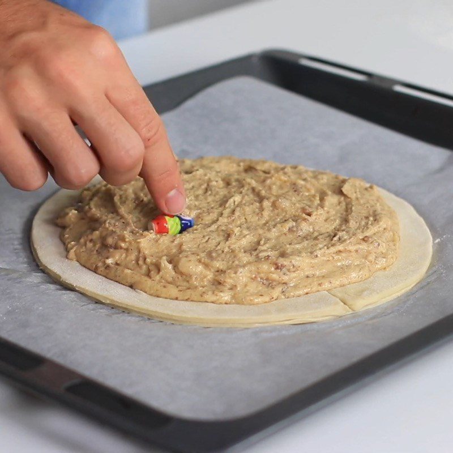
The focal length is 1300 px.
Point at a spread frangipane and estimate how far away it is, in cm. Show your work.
Location: (238, 233)
Opposite edges: (63, 236), (397, 230)
Apparent span = sqrt((397 - 63)**2 + (236 - 230)**2) = 334 px
True span ~ 19.1 cm
Distance from the camera = focal length * true span / apparent span = 1300 * 19.1 / 334 = 74.3 cm
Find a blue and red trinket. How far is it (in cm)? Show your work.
Location: (171, 224)
Opposite edges: (149, 226), (194, 223)
Apparent span = sqrt((194 - 149)**2 + (226 - 223)**2) = 45 px
True span ~ 2.6 cm
Distance from the camera = focal length * true span / apparent span = 1300 * 2.6 / 45 = 75.1 cm
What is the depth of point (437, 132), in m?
0.91
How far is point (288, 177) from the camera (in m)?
0.80
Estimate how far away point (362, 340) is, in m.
0.66
